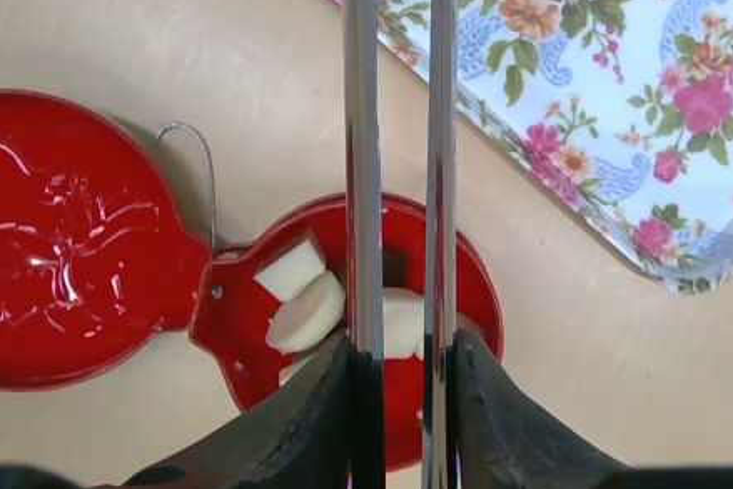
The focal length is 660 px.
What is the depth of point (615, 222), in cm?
28.3
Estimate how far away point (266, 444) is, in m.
0.09
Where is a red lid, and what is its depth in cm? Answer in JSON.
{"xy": [45, 254], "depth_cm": 24.9}
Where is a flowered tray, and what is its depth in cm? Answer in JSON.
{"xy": [687, 29], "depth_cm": 27.5}
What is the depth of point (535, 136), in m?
0.28
